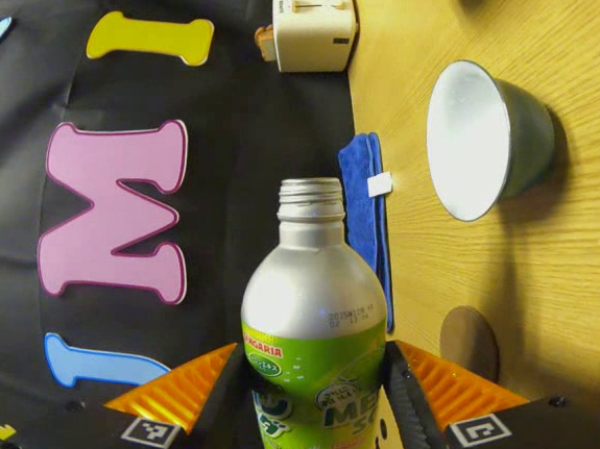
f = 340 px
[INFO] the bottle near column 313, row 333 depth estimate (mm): 101
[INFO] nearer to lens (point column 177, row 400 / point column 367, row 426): point column 177, row 400
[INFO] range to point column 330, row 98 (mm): 600
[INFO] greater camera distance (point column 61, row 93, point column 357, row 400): point column 61, row 93
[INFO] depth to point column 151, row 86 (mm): 534
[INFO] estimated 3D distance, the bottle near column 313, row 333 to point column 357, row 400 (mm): 41
